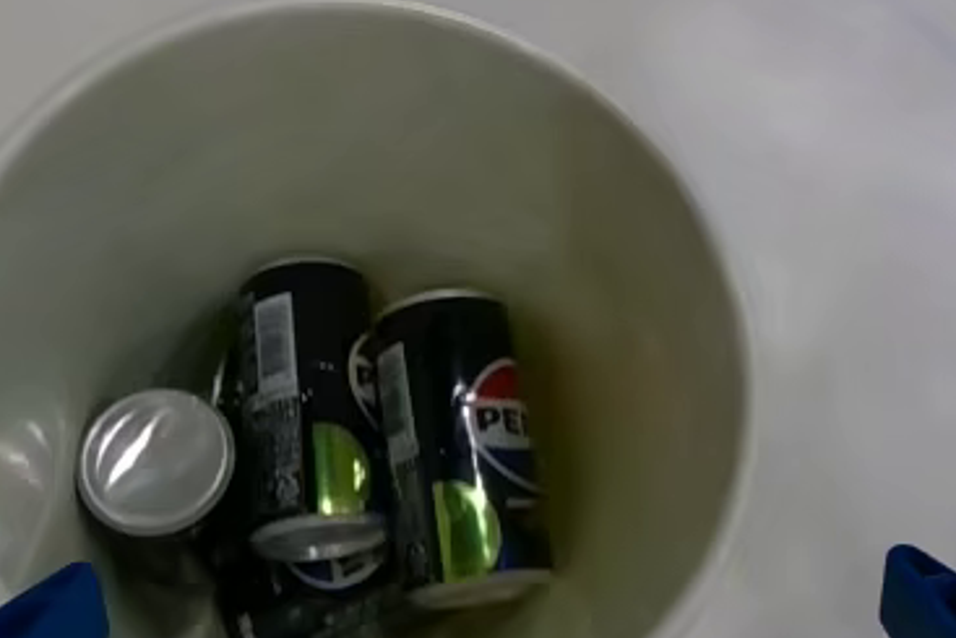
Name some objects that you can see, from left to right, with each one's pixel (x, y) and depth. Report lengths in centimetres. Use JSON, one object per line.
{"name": "black pepsi can", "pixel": [316, 475], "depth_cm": 32.4}
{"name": "black pepsi can", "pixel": [462, 464], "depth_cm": 31.9}

